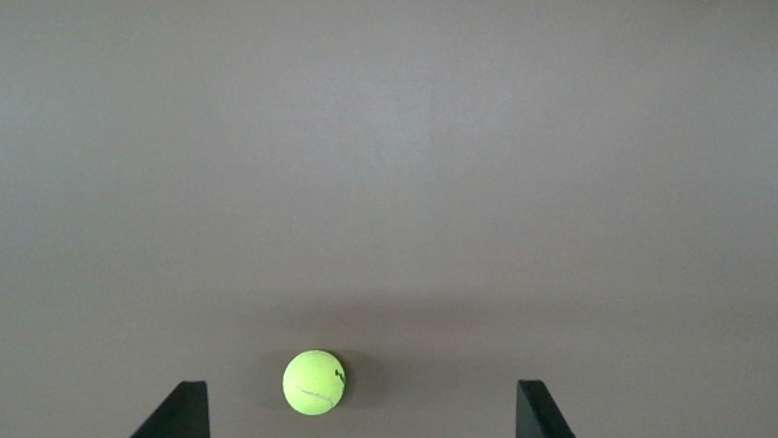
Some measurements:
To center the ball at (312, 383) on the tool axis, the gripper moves 75mm left and 159mm down.
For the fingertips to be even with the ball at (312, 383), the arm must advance 346mm.
